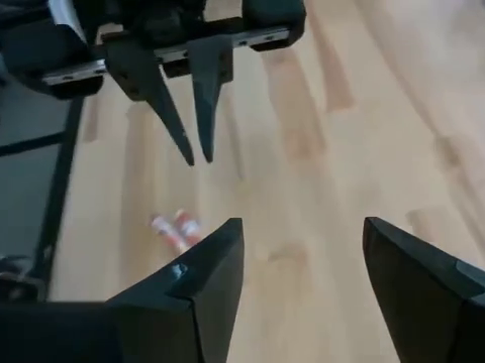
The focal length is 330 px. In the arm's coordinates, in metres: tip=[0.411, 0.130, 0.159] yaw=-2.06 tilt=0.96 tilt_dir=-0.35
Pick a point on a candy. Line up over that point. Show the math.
Candy: pixel (175, 231)
Where the gripper would land: (339, 322)
Gap right in the picture ≈ -0.137 m
Gap up in the picture ≈ 0.078 m
Picture right, in the arm's axes = (cos(yaw), sin(yaw)) = (cos(-2.06), sin(-2.06)) = (-0.470, -0.883)
Picture up, in the arm's axes = (-sin(yaw), cos(yaw)) = (0.883, -0.470)
Move = gap right × picture right + gap up × picture up = -0.137 × (-0.470, -0.883) + 0.078 × (0.883, -0.470) = (0.133, 0.084) m
Goal = tip + move = (0.411, 0.130) + (0.133, 0.084) = (0.544, 0.214) m
Distance to move = √(0.133² + 0.084²) = 0.157 m
Lined up already (within 0.02 m)? 0.157 ≥ 0.02, so no
